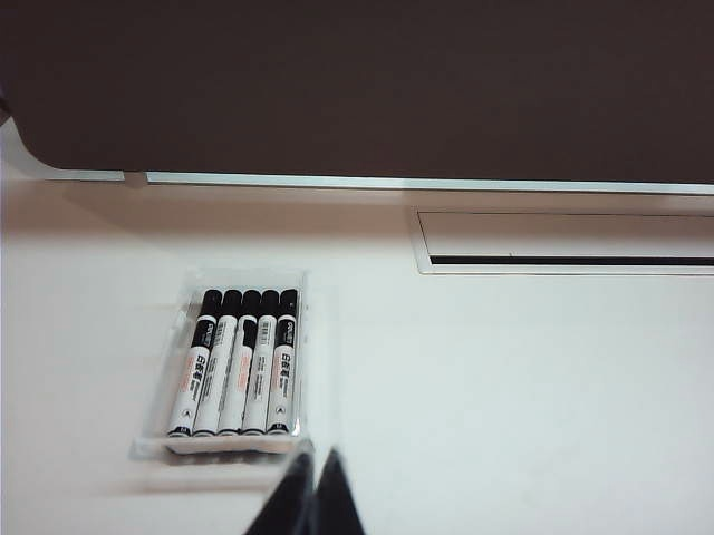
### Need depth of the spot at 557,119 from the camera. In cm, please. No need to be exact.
54 centimetres

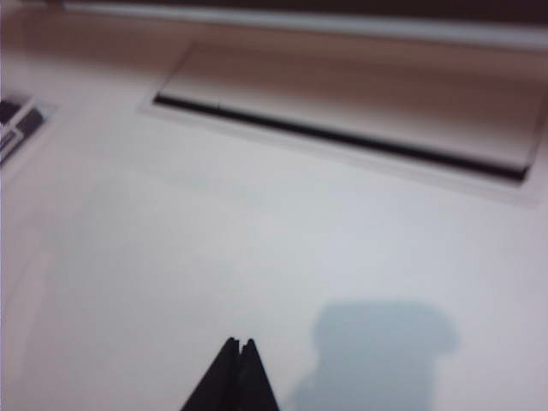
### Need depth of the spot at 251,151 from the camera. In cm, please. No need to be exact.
36 centimetres

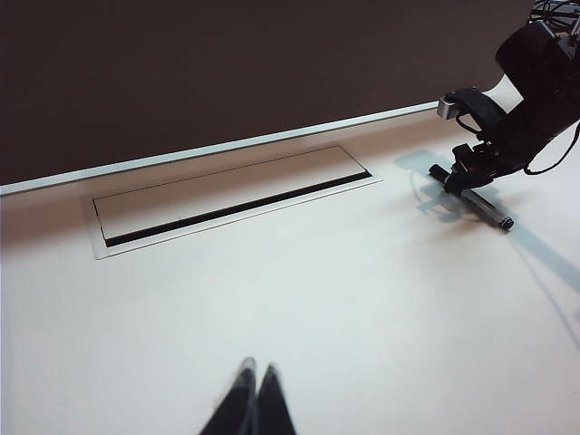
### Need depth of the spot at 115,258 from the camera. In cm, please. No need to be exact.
45 centimetres

